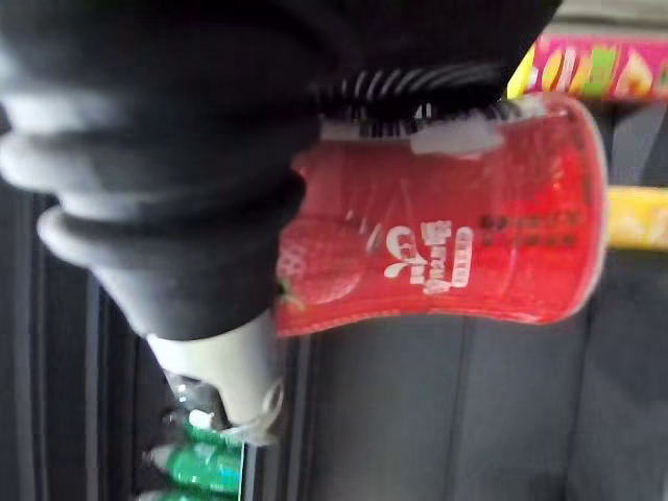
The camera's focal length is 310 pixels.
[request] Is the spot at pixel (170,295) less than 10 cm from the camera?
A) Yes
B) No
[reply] A) Yes
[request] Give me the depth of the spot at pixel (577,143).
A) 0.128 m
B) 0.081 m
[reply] B) 0.081 m
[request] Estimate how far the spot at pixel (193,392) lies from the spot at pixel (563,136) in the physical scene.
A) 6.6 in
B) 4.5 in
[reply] B) 4.5 in
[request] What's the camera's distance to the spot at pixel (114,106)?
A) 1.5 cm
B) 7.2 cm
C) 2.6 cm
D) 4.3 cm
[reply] D) 4.3 cm
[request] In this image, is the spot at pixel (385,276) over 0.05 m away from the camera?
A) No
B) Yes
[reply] B) Yes
